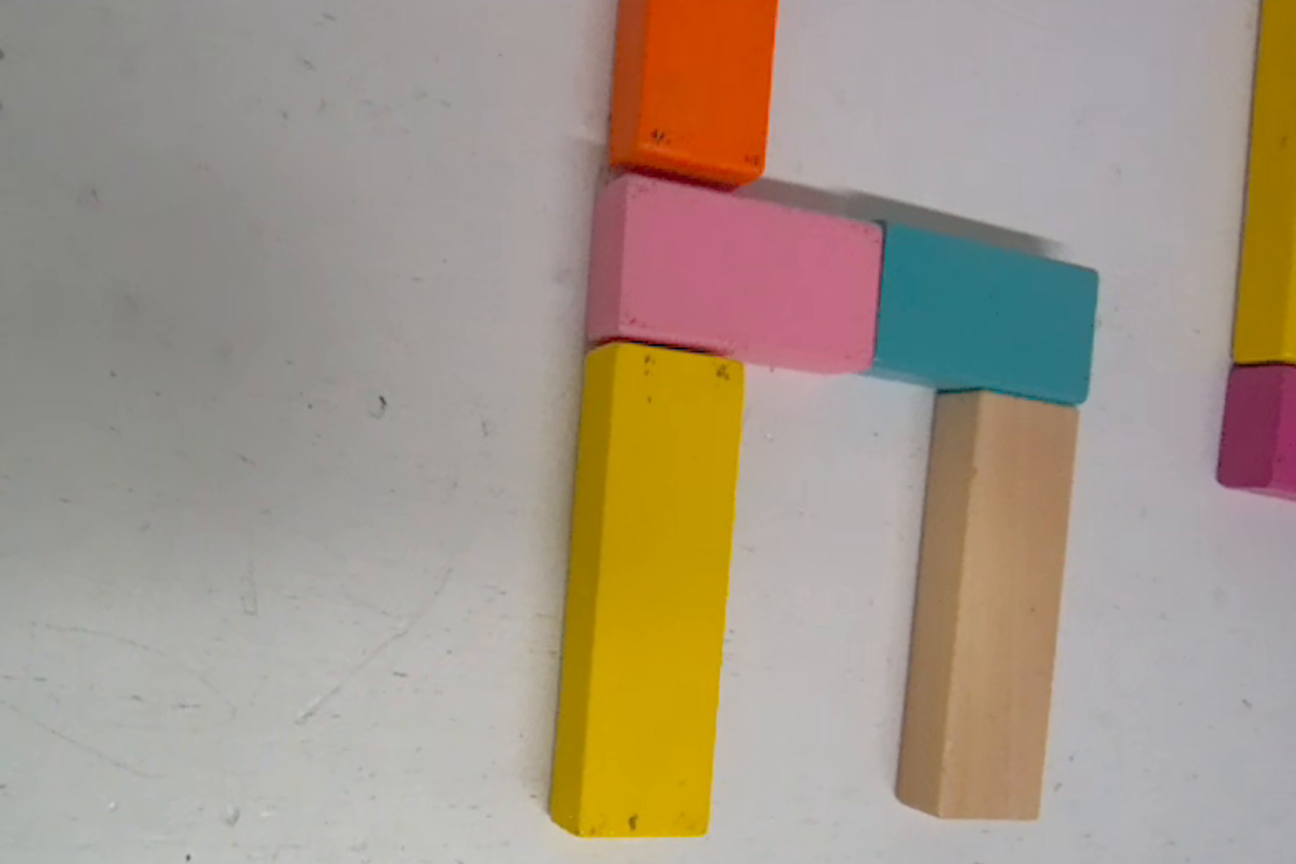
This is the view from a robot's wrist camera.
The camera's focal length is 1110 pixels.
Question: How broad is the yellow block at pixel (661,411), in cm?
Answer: 3.2 cm

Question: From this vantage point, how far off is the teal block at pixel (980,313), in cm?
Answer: 23.7 cm

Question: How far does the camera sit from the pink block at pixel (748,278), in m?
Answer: 0.217 m

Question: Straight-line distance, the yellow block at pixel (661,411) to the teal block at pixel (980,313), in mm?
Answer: 79 mm

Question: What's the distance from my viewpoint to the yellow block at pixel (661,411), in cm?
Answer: 21.2 cm

